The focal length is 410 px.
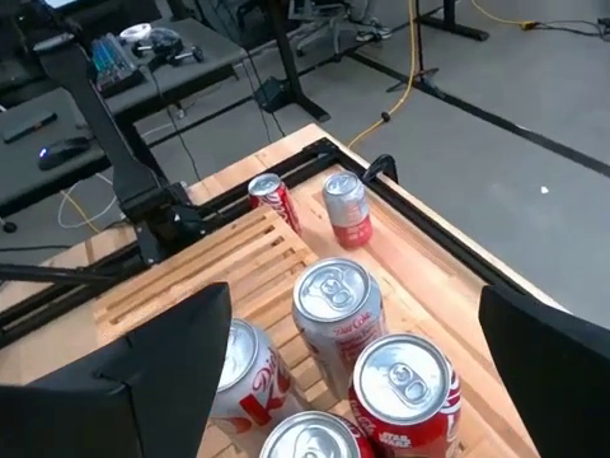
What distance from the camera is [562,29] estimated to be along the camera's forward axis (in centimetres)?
272.4

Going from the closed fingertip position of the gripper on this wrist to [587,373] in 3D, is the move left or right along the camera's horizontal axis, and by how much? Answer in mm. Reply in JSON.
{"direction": "right", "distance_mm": 32}

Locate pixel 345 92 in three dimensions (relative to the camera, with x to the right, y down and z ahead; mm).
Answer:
(281, -948, 2845)

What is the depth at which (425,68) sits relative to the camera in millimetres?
2830

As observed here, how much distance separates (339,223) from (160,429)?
59.3 cm

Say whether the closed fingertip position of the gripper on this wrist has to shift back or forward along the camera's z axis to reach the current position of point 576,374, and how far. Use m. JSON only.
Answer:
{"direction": "back", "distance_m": 0.039}

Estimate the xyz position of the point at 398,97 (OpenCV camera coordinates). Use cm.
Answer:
(60.7, -85.2, 263.4)

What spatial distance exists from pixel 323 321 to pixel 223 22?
12.238 ft

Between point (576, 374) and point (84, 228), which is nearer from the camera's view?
point (576, 374)

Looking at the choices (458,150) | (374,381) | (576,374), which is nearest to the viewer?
(576,374)

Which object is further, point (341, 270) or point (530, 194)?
point (530, 194)

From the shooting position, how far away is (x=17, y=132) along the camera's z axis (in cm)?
123.5

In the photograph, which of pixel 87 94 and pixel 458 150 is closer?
pixel 87 94

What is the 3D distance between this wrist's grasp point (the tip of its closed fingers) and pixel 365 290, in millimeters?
170

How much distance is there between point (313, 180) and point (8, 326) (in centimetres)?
62.1

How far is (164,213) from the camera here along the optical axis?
2.486 ft

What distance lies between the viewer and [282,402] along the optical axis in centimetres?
29.1

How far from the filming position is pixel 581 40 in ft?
8.453

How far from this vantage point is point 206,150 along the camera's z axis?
2.772 metres

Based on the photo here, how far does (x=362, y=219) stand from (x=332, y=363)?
386mm

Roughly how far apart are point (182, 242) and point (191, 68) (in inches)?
20.98

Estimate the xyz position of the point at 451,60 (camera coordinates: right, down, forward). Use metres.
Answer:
(1.024, -1.174, 2.806)

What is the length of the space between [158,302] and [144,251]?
325 mm

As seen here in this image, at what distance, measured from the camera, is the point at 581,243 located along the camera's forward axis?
5.064 ft

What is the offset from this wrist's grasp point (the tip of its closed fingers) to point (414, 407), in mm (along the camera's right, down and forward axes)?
(42, 76, 105)

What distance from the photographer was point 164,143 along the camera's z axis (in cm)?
297.3

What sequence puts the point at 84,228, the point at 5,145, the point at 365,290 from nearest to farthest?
the point at 365,290, the point at 5,145, the point at 84,228
